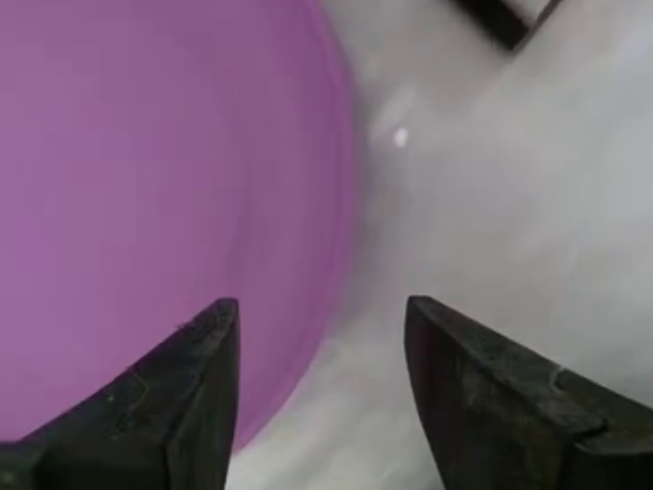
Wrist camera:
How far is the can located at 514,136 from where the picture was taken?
This image doesn't seem to have a can in it.
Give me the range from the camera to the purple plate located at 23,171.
19.7 cm
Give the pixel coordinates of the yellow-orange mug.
I can't spot any yellow-orange mug.
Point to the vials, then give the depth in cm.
The camera can't see the vials from here.
